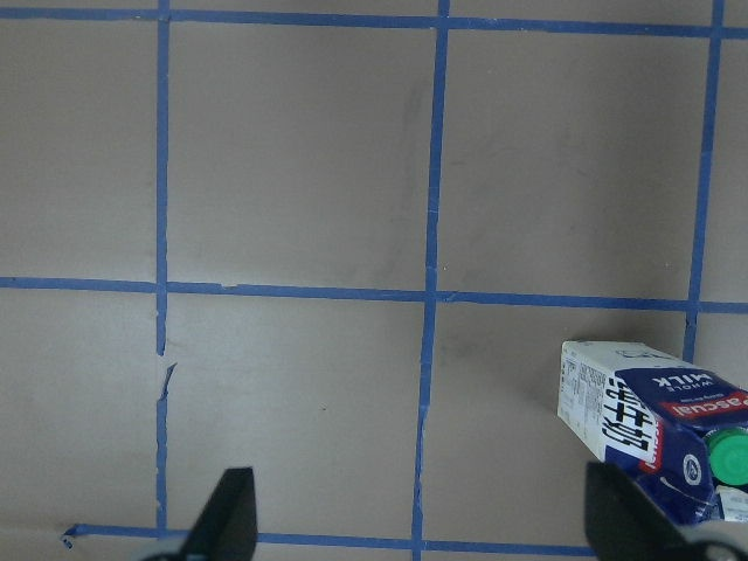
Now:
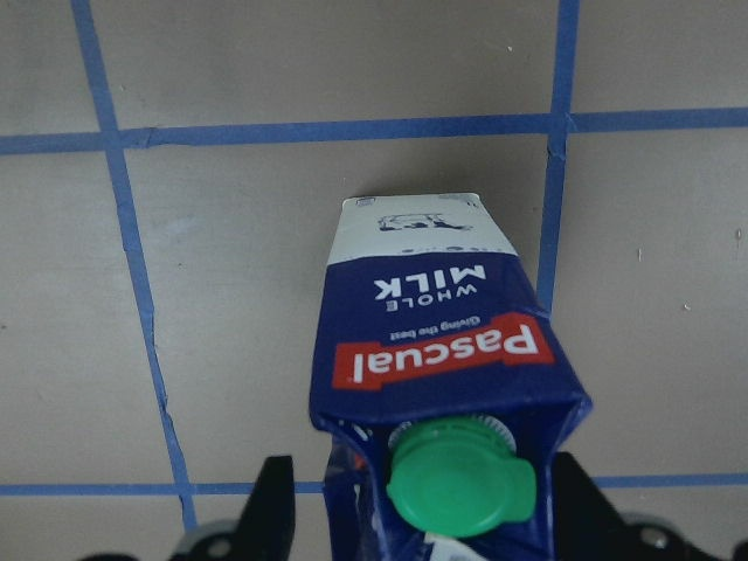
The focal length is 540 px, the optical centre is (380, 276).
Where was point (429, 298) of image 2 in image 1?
[688, 386]
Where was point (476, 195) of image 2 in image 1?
[644, 344]
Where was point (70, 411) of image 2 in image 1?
[350, 476]
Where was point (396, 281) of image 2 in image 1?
[663, 379]
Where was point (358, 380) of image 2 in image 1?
[682, 414]
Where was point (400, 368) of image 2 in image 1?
[696, 411]
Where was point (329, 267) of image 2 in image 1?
[616, 372]
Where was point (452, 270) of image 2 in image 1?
[692, 375]
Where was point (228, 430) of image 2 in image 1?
[459, 497]
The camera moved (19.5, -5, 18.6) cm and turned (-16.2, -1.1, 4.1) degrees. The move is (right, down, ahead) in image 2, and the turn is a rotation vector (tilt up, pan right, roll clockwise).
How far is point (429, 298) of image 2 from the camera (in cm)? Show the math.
In image 1: (688, 386)
Lens distortion: small
With the camera's turn undone = (688, 386) rotated by (16.2, 1.1, -4.1) degrees = (700, 210)
Shift in x = 700 − 429 = 271 px
Pixels from centre = 700 − 380 = 320 px
Depth = (focal length × move right − pixels from centre × move ahead) / shift = (540 × 19.5 − 320 × 18.6) / 271 = (10530 − 5952) / 271 = 4578 / 271 = 16.9 cm
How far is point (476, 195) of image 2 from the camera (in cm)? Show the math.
In image 1: (644, 344)
Lens distortion: small
With the camera's turn undone = (644, 344) rotated by (16.2, 1.1, -4.1) degrees = (658, 170)
Shift in x = 658 − 476 = 182 px
Pixels from centre = 658 − 380 = 278 px
Depth = (focal length × move right − pixels from centre × move ahead) / shift = (540 × 19.5 − 278 × 18.6) / 182 = (10530 − 5170.8) / 182 = 5359.2 / 182 = 29.4 cm
